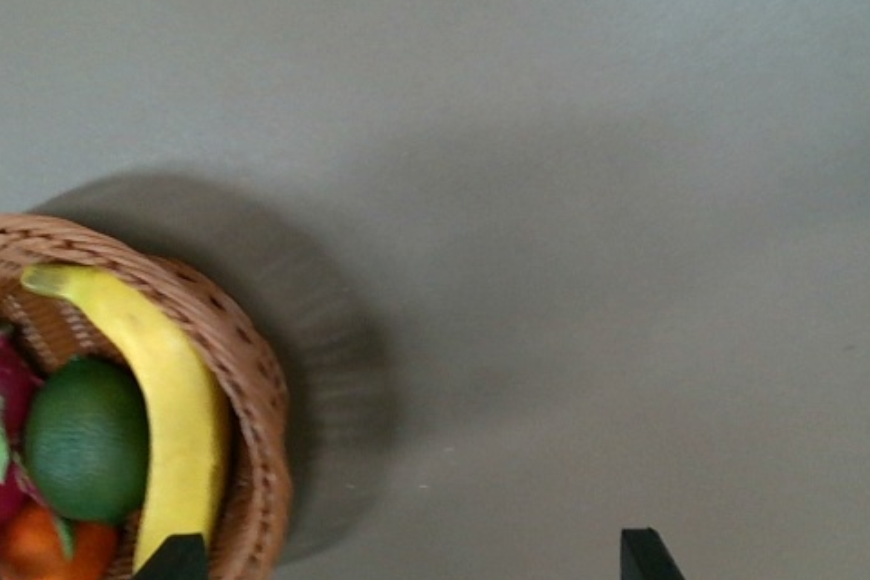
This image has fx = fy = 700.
When the banana at (185, 397) is dragged toward the photo's centre, which side of it leads, right or left? Answer: right
Which direction in the picture, right or left, would the green fruit at (87, 439) travel if it were pushed directly away from the gripper? Answer: left
